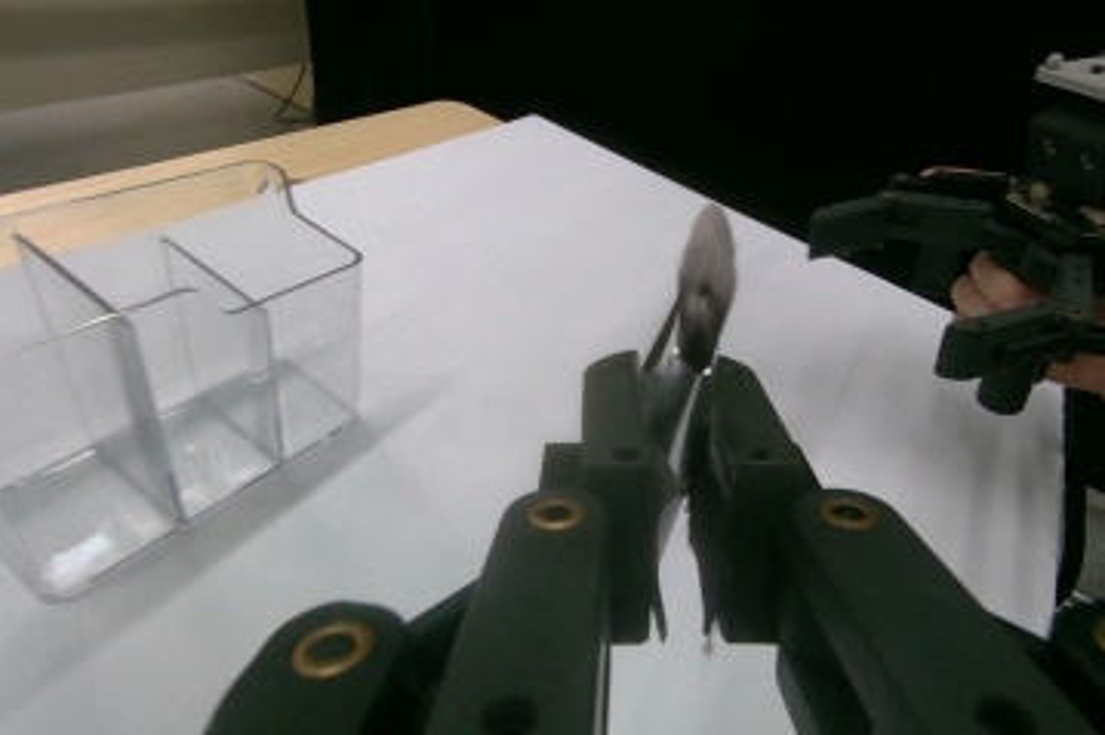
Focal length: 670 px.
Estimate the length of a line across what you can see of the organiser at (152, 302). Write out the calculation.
True span ≈ 11.7 cm
Opposite edges: (114, 195), (188, 522)
Span in the image = sqrt((188 - 114)^2 + (522 - 195)^2) = 335 px
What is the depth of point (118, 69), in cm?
133.1
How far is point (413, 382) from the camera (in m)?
0.328
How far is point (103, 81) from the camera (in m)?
1.321
